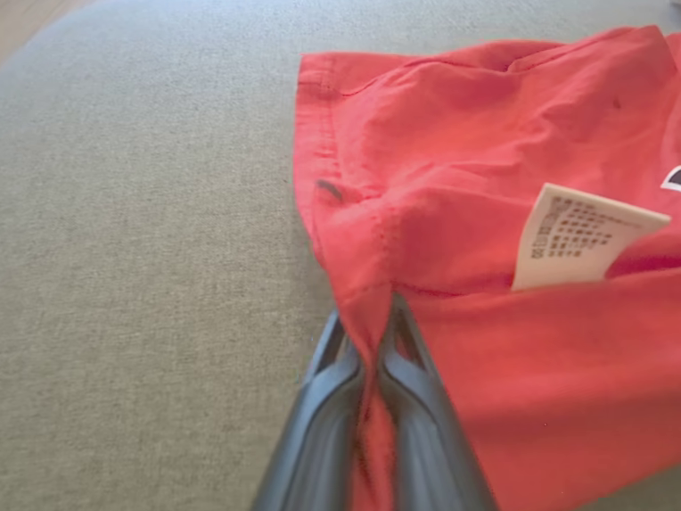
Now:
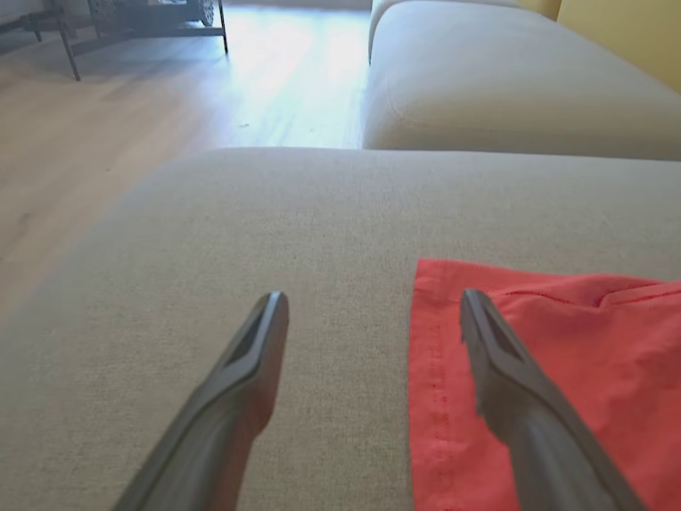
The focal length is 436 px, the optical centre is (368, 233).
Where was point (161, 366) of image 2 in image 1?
[31, 256]
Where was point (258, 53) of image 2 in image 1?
out of view
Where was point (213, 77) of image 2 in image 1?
out of view
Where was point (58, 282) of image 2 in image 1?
out of view
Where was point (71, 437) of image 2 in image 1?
out of view
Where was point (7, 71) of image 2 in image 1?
out of view
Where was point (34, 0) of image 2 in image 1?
out of view
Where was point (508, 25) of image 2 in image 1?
out of view
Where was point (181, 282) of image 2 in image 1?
[54, 154]
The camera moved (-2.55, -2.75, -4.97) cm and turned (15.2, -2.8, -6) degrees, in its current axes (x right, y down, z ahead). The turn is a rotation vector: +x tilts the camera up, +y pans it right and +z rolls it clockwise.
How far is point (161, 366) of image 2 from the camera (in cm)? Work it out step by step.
In image 1: (31, 256)
Lens distortion: too large to triangulate
Estimated depth ≈ 22.5 cm
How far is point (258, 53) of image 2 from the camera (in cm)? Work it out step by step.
In image 1: out of view, so can't triangulate
Estimated depth ≈ 204.3 cm
